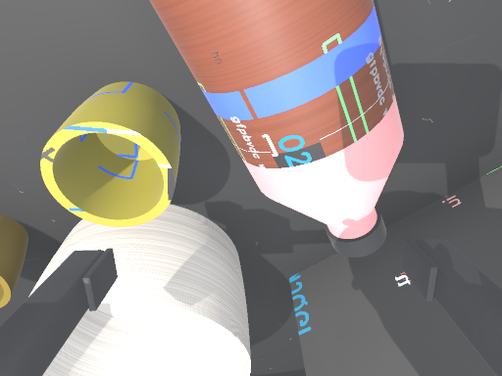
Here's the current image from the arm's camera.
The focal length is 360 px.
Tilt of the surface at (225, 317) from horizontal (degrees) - 90°
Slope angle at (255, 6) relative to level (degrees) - 6°
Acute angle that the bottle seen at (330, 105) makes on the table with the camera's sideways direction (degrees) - 65°
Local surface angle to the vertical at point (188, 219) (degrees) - 6°
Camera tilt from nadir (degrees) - 37°
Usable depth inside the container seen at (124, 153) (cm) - 4.6 cm
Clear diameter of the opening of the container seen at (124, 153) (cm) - 4.4 cm
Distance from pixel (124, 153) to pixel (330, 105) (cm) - 12.5 cm
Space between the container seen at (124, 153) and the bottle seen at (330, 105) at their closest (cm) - 2.4 cm
